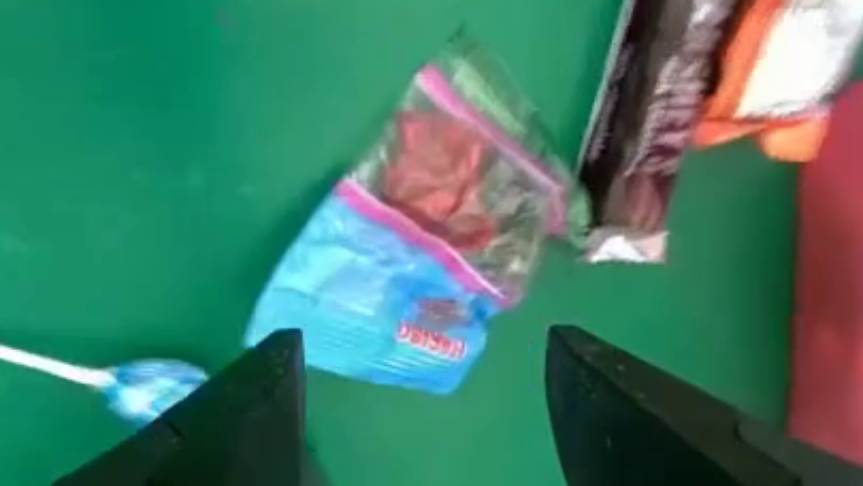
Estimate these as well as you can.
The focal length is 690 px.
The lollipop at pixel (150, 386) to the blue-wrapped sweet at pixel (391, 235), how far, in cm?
7.3cm
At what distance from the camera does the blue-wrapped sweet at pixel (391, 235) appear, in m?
0.178m
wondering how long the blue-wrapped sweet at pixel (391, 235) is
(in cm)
8.8cm
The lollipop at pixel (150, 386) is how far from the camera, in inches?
7.0in
